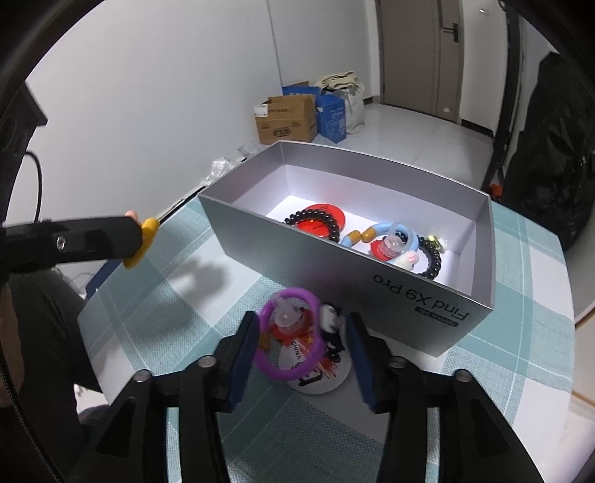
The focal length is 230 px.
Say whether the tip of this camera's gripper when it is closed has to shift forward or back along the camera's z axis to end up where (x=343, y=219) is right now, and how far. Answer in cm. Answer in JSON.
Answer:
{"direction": "forward", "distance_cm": 6.1}

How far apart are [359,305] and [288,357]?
0.166 feet

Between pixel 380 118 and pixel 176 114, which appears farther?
pixel 380 118

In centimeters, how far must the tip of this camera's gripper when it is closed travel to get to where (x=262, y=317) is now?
2.6

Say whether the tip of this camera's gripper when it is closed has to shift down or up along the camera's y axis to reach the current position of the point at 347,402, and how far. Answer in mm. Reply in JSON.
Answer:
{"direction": "down", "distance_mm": 42}

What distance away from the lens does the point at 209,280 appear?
17.0 cm

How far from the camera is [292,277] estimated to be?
0.143m

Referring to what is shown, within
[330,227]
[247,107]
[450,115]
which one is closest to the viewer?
[330,227]

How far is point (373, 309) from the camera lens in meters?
0.116

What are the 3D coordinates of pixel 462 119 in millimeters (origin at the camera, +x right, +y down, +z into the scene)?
(1501, -1309, 1471)

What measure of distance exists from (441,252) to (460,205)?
43 mm

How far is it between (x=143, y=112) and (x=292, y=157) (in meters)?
0.828

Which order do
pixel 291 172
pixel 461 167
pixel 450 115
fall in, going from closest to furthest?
pixel 291 172 < pixel 461 167 < pixel 450 115

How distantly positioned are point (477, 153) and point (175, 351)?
6.048 ft

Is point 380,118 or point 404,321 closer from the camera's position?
point 404,321

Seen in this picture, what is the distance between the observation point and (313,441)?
9.3 centimetres

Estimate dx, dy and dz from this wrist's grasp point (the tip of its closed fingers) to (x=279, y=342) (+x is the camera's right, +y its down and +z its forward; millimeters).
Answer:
(-16, 14, 3)

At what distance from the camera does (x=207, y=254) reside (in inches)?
7.44

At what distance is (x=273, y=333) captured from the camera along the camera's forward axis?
0.132 m

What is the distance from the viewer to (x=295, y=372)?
0.335ft

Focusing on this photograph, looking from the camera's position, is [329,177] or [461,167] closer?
[329,177]

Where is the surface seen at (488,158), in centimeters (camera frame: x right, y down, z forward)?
(129.7, -70.1, 110.4)

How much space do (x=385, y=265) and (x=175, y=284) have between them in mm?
164

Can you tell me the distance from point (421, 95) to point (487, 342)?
95.22 inches

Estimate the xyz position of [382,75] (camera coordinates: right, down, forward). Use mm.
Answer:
(796, -1831, 1653)

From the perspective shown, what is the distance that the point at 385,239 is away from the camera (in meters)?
0.150

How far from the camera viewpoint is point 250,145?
3.336 feet
